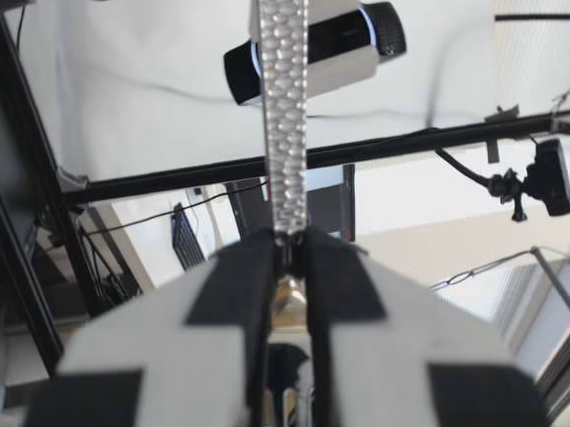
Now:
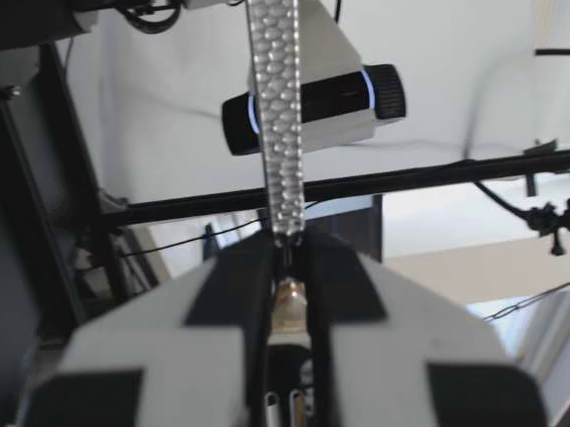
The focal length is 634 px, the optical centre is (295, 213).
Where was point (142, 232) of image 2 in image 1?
[105, 209]
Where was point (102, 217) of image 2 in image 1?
[61, 196]
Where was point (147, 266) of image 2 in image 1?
[112, 245]
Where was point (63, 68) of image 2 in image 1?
[15, 45]
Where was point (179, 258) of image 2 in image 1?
[147, 235]
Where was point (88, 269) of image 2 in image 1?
[49, 249]
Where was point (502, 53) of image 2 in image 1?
[463, 20]
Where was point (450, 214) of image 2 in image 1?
[422, 185]
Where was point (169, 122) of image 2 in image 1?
[128, 97]
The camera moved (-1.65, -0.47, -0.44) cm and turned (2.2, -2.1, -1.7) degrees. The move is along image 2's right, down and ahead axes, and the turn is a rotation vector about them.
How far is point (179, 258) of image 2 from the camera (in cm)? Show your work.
Match in image 1: (147, 235)
Lens distortion: small
With the camera's turn undone = (147, 235) rotated by (-2.2, 2.1, 1.7) degrees = (170, 255)
Parallax in x = 170 - 179 = -9 px, too small to triangulate
Estimated depth ≈ 101.9 cm
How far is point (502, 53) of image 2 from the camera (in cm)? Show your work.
Match in image 1: (463, 20)
Lens distortion: small
With the camera's turn undone = (463, 20) rotated by (-2.2, 2.1, 1.7) degrees = (491, 50)
Parallax in x = 491 - 502 = -11 px
Pixels from centre = 491 - 295 = 196 px
Depth = (focal length · move right - pixels from centre · move ahead) / parallax = (634 · (-1.65) - 196 · (-0.44)) / (-11) = (-1046.1 - (-86.24)) / (-11) = -959.86 / (-11) = 87.3 cm
